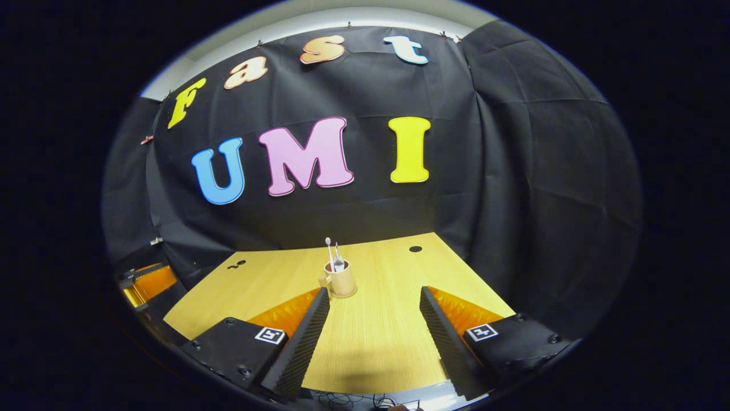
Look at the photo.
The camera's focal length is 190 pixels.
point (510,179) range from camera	23.7 inches.
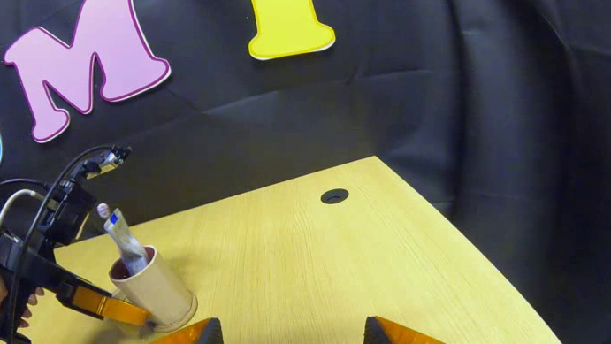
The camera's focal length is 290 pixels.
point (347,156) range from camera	24.1 inches.
